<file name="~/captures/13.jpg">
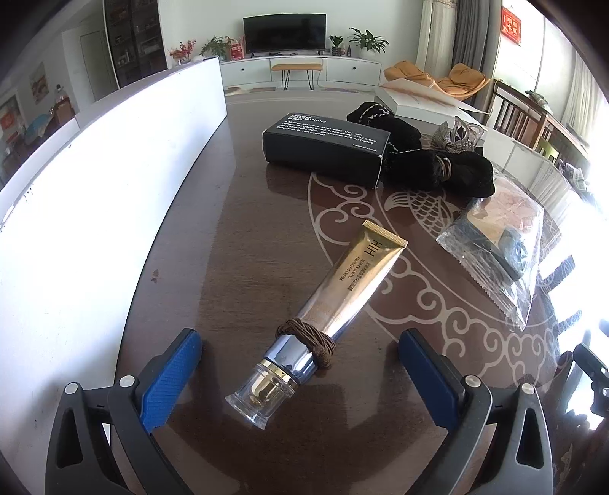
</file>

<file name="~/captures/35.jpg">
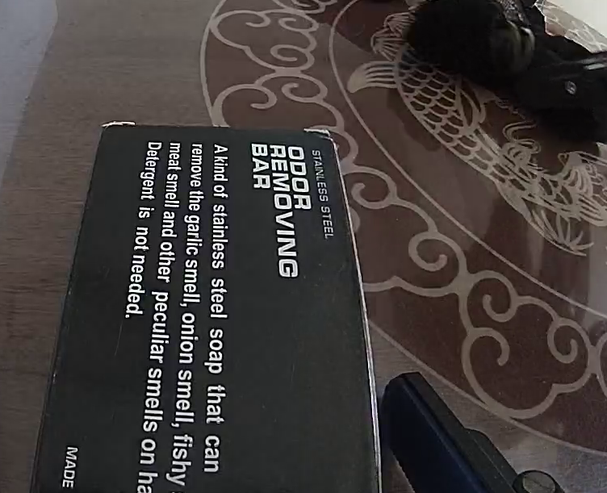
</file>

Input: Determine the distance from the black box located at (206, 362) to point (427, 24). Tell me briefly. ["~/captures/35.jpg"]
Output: 7.2 inches
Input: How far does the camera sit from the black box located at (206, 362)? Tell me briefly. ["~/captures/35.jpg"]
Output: Roughly 3.3 inches.
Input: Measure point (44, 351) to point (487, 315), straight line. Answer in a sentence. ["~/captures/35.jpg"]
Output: It's about 5.0 inches.
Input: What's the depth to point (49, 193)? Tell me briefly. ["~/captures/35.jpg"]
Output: 5.4 inches or so.
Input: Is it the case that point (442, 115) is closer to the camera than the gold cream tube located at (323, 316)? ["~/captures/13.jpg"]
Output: no
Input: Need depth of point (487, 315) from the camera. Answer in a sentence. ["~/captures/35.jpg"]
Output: I'd say 5.8 inches.
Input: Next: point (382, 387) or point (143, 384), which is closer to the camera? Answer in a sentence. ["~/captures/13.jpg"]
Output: The nearer one is point (143, 384).
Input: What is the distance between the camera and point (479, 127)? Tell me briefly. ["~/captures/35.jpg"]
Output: Somewhere near 7.9 inches.
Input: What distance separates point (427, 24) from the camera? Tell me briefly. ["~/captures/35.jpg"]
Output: Maybe 8.0 inches.
